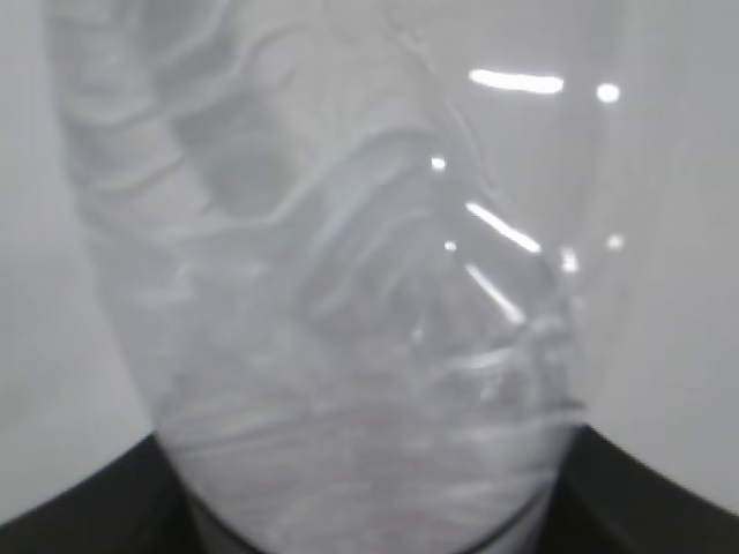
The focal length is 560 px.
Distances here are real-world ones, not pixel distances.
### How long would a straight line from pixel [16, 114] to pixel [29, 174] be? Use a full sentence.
Between pixel [16, 114] and pixel [29, 174], the distance is 3.4cm.

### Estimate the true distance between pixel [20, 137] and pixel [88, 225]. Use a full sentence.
A straight line from pixel [20, 137] to pixel [88, 225] would be 5.5cm long.

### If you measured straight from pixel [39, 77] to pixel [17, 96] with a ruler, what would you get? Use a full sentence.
The estimated distance from pixel [17, 96] to pixel [39, 77] is 1.8cm.

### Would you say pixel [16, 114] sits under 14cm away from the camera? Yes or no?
No.

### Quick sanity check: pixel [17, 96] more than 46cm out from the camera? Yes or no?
No.

